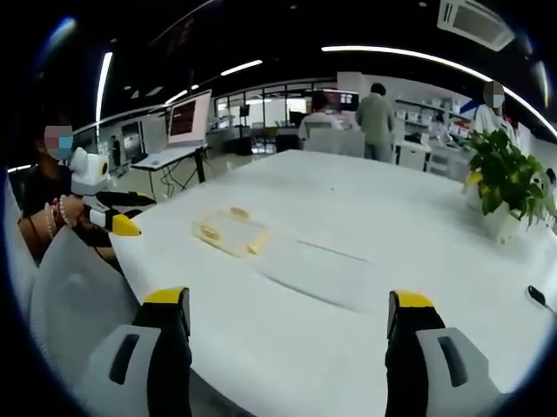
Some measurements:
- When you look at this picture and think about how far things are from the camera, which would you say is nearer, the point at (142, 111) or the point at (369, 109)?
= point at (369, 109)
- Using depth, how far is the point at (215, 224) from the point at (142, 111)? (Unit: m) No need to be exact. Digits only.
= 6.9
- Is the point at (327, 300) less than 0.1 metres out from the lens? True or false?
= false
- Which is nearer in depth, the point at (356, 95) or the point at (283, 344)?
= point at (283, 344)
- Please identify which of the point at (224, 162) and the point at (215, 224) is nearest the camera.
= point at (215, 224)
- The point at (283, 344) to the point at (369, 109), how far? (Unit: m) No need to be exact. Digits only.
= 2.6
